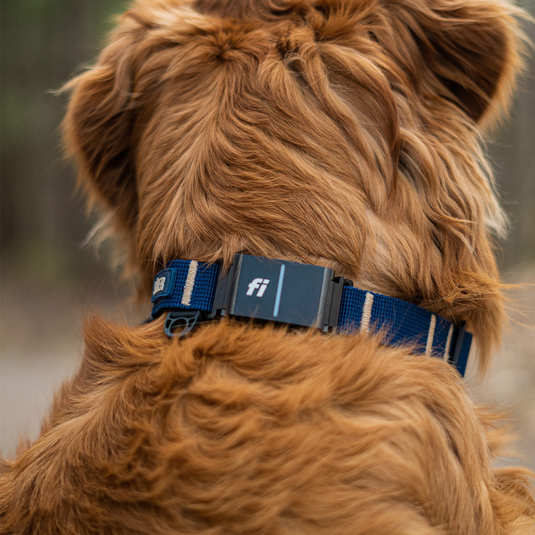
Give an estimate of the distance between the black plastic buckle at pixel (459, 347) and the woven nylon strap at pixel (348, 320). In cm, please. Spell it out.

Seven centimetres

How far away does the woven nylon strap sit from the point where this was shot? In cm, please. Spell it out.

Thirty-six centimetres

